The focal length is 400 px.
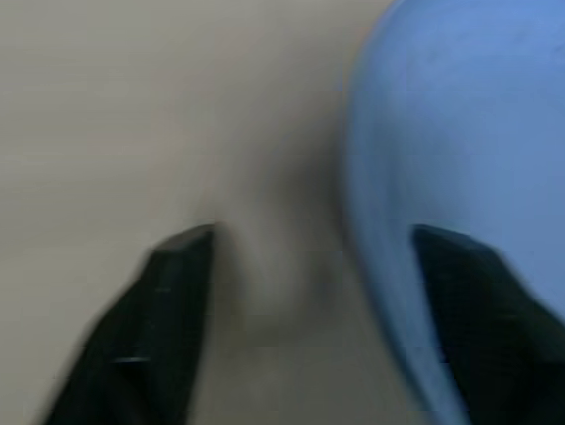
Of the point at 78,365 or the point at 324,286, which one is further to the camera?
the point at 324,286

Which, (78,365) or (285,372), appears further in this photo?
(285,372)

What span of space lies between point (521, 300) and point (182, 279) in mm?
62

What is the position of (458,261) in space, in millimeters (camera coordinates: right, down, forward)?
(36, 10, 81)

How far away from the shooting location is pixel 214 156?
4.36 inches

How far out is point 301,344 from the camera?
99 mm

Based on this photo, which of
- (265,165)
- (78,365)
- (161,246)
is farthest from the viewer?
(265,165)

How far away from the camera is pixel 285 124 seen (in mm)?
116

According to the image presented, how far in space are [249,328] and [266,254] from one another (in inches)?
0.77

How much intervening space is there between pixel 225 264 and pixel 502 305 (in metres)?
0.063

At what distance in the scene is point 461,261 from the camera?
80 millimetres

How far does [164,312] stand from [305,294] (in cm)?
4.5

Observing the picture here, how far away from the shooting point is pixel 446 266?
0.277ft

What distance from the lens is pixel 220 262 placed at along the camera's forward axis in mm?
102

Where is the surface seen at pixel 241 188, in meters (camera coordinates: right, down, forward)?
(-0.011, -0.007, 0.110)

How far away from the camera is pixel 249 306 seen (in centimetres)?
10.0

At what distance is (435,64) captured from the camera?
133mm

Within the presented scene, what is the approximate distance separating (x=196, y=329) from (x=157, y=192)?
0.121 feet

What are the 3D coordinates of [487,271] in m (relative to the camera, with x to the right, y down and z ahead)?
(0.038, 0.011, 0.074)

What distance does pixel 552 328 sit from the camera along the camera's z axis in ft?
0.215

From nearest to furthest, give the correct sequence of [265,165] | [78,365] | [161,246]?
[78,365] < [161,246] < [265,165]

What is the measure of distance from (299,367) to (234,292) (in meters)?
0.024

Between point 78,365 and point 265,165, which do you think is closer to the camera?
point 78,365
